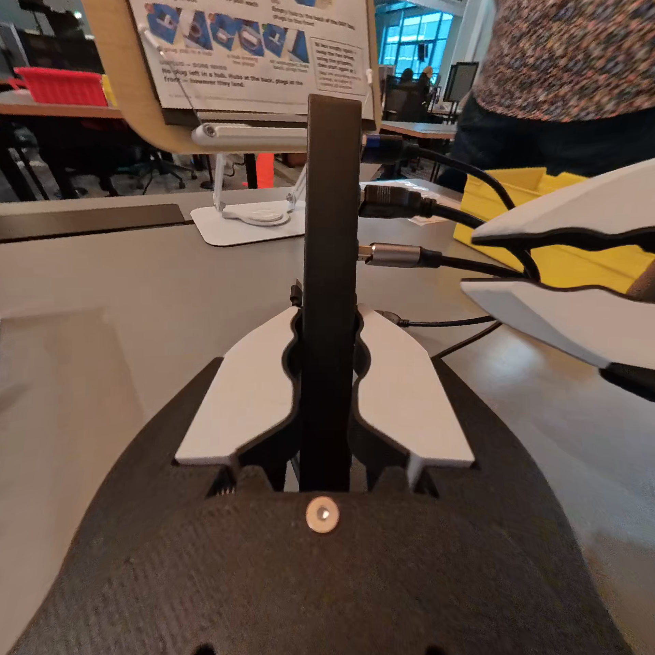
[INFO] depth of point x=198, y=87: 29.0cm
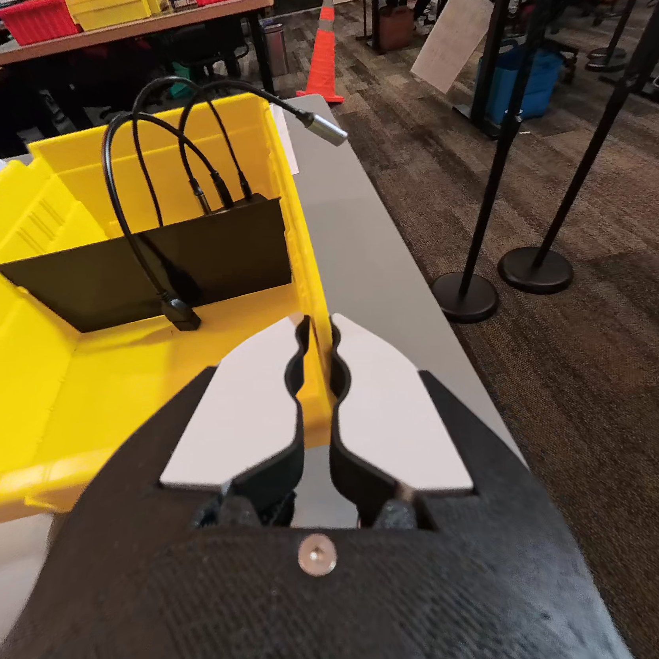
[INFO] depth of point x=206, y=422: 7.6cm
